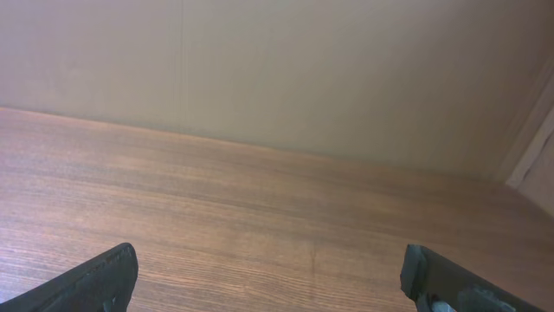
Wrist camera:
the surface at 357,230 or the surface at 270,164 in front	surface at 357,230
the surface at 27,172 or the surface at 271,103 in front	surface at 27,172
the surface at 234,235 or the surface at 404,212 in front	surface at 234,235
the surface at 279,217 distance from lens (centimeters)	41.1
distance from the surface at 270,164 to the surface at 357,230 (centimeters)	21.8
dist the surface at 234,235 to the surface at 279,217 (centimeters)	7.6
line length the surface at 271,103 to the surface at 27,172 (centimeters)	43.4
